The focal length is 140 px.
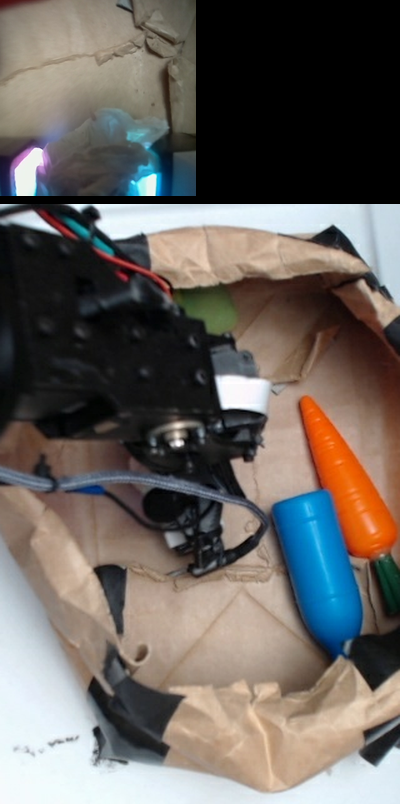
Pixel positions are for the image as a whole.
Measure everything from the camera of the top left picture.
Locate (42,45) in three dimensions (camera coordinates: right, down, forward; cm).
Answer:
(-3.6, -3.4, 8.6)

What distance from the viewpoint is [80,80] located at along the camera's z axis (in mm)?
89

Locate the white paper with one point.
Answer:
(104, 136)

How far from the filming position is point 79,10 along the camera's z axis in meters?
0.087

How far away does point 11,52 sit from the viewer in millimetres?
83

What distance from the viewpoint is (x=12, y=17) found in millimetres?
81

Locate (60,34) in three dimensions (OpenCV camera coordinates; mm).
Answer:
(-24, -41, 88)

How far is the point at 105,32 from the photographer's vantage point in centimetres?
9.0

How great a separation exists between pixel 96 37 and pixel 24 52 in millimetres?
48

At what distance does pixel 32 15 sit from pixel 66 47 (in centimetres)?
3.1

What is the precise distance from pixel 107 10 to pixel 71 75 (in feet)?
0.157

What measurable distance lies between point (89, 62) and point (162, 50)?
0.047 metres

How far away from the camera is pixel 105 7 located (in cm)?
8.8

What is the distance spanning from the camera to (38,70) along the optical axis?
86 millimetres

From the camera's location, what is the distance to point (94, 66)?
91 millimetres
